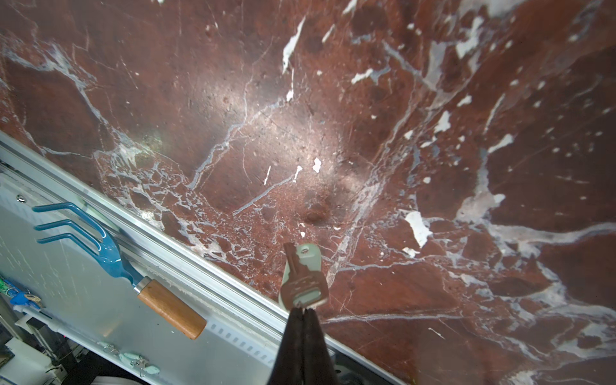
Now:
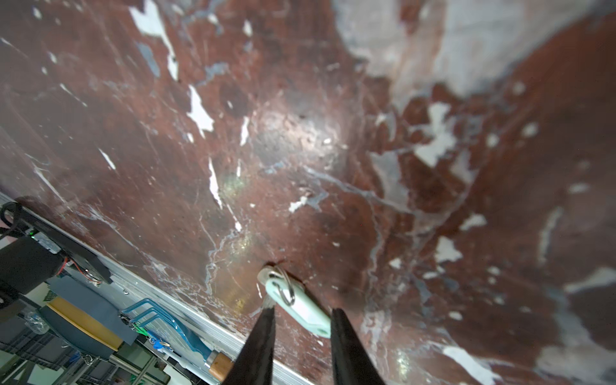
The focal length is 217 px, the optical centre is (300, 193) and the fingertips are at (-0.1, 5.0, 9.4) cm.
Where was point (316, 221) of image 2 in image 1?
[368, 94]
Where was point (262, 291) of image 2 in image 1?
[271, 175]
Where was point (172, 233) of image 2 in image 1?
[191, 99]
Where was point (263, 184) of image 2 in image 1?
[342, 52]
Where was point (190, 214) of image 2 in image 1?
[237, 76]
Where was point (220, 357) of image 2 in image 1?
[154, 283]
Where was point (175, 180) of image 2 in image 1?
[244, 33]
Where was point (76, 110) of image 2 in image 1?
out of view
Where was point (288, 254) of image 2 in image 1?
[326, 127]
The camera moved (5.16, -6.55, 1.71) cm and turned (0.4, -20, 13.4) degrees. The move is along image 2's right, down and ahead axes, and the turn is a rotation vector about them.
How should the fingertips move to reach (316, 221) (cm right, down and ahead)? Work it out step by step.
Match in image 1: (368, 94)
Lens distortion: small
Without the rotation = (368, 94) rotated by (-0.4, 20, -13.4) degrees = (433, 54)
Shift in y = 54 - 221 = -167 px
Pixels from centre = 54 - 193 = -139 px
Depth = (focal length * move down - pixels from centre * move ahead) / shift = (217 * (-6.55) - (-139) * 1.71) / (-167) = (-1421.35 - (-237.69)) / (-167) = -1183.66 / (-167) = 7.1 cm
Right of the camera = (x - centre x) * depth / focal length = (316 - 300) * 7.1 / 217 = 0.5 cm
Down from the camera = (y - centre y) * depth / focal length = (221 - 193) * 7.1 / 217 = 0.9 cm
From the fingertips = (right, down, depth) - fingertips = (0.5, 0.9, 7.1) - (-0.1, 5.0, 9.4) = (0.6, -4.1, -2.3) cm
Between the fingers? no
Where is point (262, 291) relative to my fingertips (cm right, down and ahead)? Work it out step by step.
Match in image 1: (271, 175)
Lens distortion: small
Without the rotation = (271, 175) rotated by (-0.4, 20, -13.4) degrees = (344, 175)
Shift in y = 175 - 291 = -116 px
Pixels from centre = 175 - 193 = -18 px
Depth = (focal length * move down - pixels from centre * move ahead) / shift = (217 * (-6.55) - (-18) * 1.71) / (-116) = (-1421.35 - (-30.78)) / (-116) = -1390.57 / (-116) = 12.0 cm
Right of the camera ≈ -2.1 cm
Down from the camera ≈ 5.0 cm
From the fingertips = (right, down, depth) - fingertips = (-2.1, 5.0, 12.0) - (-0.1, 5.0, 9.4) = (-2.0, 0.0, 2.6) cm
Between the fingers? no
